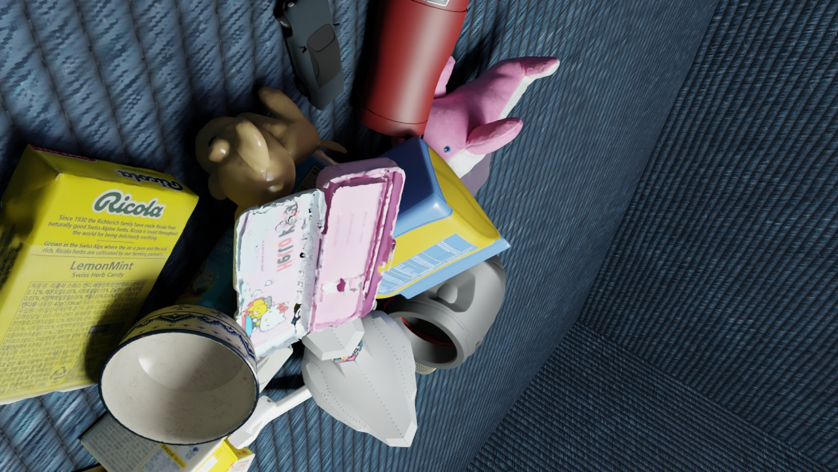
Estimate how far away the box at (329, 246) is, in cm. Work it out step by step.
Endpoints: (391, 160), (256, 357)
Real size ~ 20.9 cm
Size in the image = sqrt((391 - 256)**2 + (357 - 160)**2) = 239 px
Focal length ~ 600 px
Distance from the camera = focal length * real size / size in the image = 600 * 20.9 / 239 = 52.5 cm
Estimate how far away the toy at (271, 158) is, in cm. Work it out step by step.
Endpoints: (208, 190), (306, 117)
Real size ~ 9.9 cm
Size in the image = sqrt((306 - 208)**2 + (190 - 117)**2) = 122 px
Distance from the camera = focal length * real size / size in the image = 600 * 9.9 / 122 = 48.7 cm
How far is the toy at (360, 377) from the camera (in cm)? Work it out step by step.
Endpoints: (380, 310), (381, 441)
Real size ~ 16.2 cm
Size in the image = sqrt((381 - 380)**2 + (441 - 310)**2) = 131 px
Distance from the camera = focal length * real size / size in the image = 600 * 16.2 / 131 = 74.2 cm
